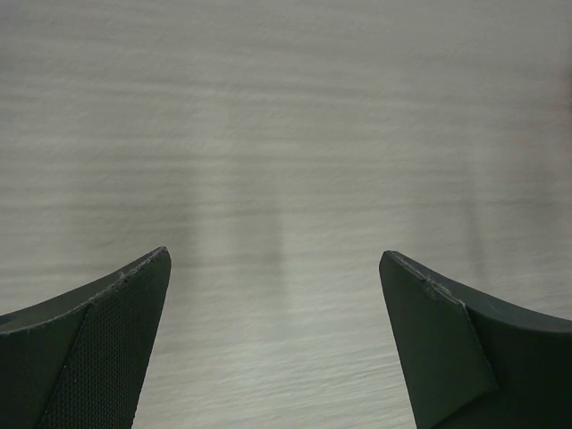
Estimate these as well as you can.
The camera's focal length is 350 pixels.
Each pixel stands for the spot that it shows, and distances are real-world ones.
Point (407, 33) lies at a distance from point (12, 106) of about 37 cm.
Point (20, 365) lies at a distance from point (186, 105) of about 27 cm.
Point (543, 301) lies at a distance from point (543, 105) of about 23 cm.
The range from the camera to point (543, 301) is 38 cm.
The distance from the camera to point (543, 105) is 42 cm.
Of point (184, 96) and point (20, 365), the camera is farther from point (184, 96).
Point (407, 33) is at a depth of 38 cm.
